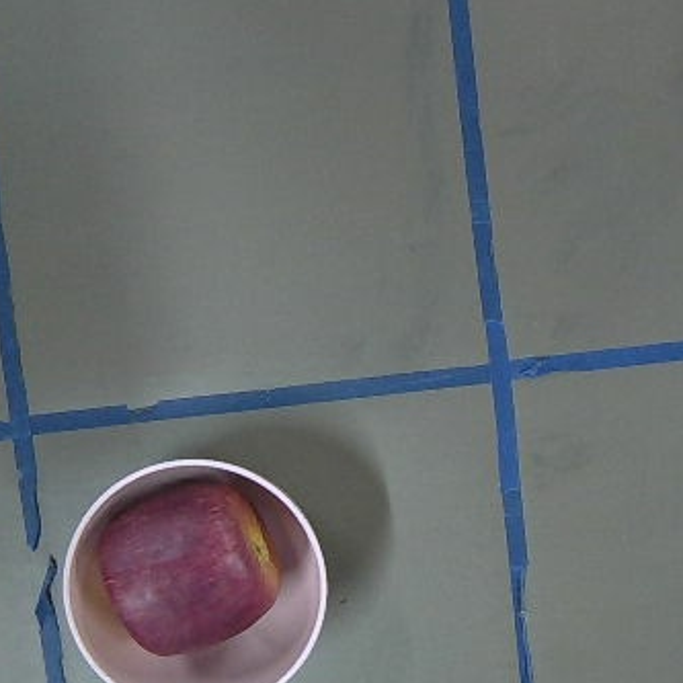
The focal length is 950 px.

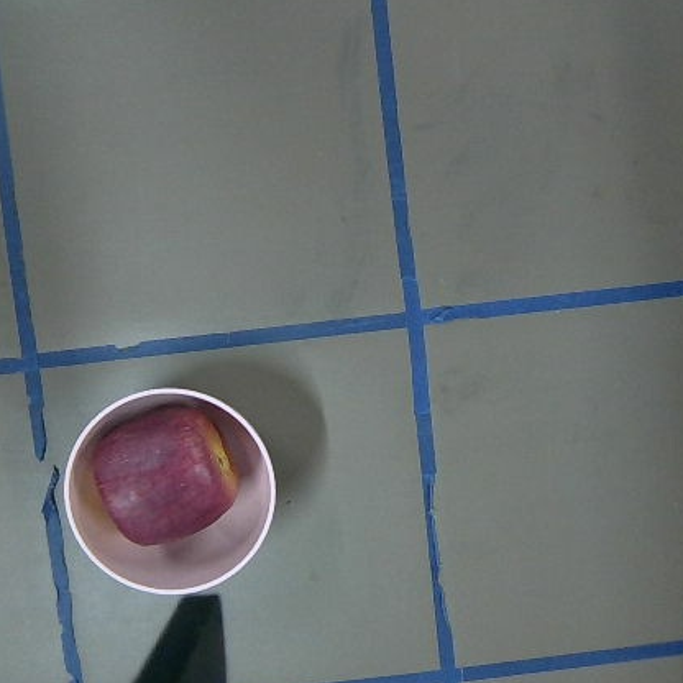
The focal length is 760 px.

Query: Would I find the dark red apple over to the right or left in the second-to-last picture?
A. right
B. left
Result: B
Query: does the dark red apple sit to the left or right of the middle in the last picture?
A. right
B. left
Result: B
